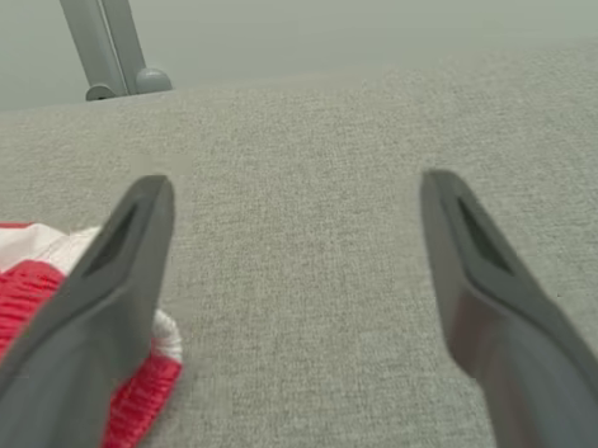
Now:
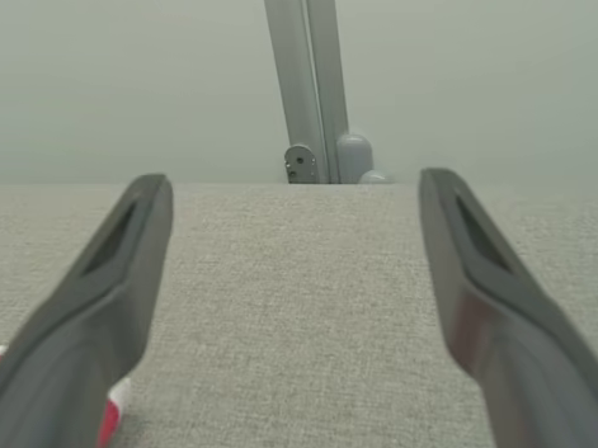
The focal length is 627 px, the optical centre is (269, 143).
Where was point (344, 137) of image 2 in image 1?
[143, 73]
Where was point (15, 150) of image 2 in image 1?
out of view
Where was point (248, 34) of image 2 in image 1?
out of view
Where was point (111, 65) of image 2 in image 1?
out of view
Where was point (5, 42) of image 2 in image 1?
out of view
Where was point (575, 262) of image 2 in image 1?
[297, 115]
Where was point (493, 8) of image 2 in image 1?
out of view
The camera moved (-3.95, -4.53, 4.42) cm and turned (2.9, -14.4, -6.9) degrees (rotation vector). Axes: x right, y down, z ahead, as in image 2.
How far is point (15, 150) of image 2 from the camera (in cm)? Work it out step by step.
Match in image 1: out of view, so can't triangulate
Depth by eye ≈ 83.8 cm
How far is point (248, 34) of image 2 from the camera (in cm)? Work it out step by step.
Match in image 1: out of view, so can't triangulate
Depth by eye ≈ 67.2 cm
